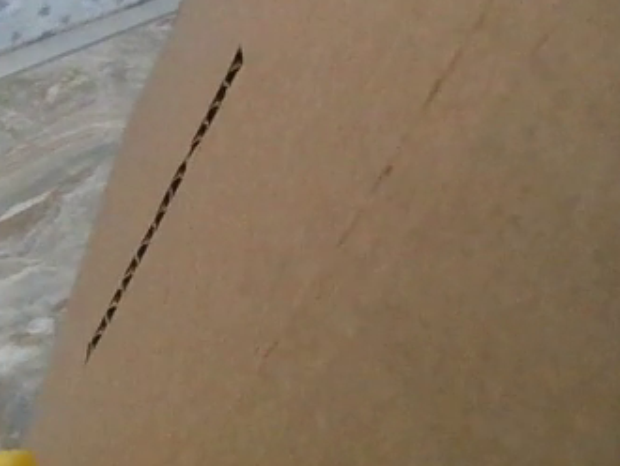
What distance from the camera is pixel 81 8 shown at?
0.640 metres

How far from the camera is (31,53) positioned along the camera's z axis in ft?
1.969

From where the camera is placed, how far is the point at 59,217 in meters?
0.514

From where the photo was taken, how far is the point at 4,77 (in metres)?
0.569

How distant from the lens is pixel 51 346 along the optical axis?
458mm

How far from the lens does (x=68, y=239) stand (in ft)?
1.660

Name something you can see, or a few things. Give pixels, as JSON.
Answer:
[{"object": "thin dark slit", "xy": [166, 200]}]

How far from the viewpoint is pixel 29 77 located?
577 mm

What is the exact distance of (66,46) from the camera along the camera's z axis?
2.035ft
